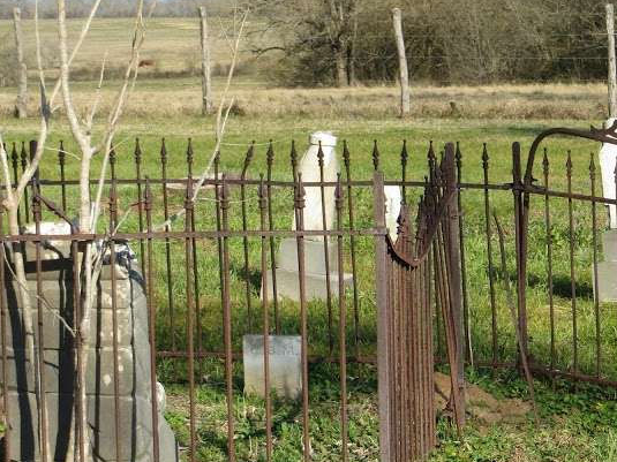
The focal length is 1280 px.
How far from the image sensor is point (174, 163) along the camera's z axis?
1743 centimetres

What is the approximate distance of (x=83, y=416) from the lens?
4591mm

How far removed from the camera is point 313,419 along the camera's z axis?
6061mm

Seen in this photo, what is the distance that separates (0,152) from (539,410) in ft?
9.61

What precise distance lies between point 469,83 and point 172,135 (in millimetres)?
17064

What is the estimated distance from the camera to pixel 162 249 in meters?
10.6

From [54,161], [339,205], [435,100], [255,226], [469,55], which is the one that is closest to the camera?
[339,205]

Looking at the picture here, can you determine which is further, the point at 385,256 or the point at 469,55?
the point at 469,55

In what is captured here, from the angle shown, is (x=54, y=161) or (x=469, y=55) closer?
(x=54, y=161)

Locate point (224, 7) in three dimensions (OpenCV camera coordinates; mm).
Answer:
(-2098, -5575, 31703)

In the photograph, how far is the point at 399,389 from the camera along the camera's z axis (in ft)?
15.2

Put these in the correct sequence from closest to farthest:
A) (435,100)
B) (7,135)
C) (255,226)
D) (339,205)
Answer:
(339,205) → (255,226) → (7,135) → (435,100)

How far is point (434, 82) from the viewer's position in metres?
38.7

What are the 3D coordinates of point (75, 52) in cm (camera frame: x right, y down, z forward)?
(-79, -60, 429)

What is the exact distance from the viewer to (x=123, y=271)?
468 cm

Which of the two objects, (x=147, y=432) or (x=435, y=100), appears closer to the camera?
(x=147, y=432)

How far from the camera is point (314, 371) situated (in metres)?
6.90

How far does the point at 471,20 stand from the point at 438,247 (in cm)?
3290

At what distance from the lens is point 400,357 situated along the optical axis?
15.5 feet

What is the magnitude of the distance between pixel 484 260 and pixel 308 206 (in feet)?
5.03

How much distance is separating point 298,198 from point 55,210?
135cm

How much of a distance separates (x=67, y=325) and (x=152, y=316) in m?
0.31

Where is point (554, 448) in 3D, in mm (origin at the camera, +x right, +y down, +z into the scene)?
(1042, 925, 5458)
